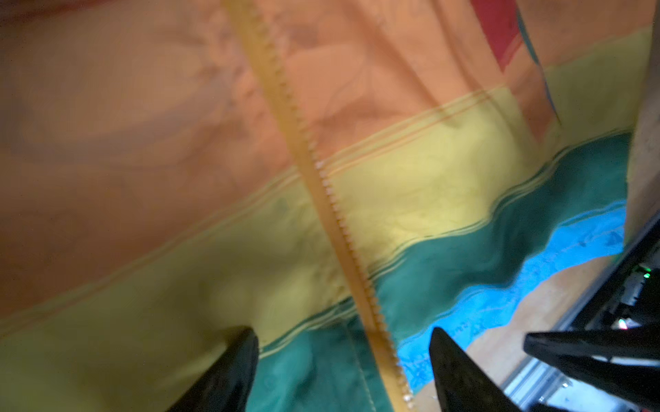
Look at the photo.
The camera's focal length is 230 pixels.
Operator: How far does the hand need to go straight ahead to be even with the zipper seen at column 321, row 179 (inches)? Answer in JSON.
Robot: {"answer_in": 1.0}
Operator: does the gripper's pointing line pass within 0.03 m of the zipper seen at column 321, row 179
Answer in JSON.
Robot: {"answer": false}
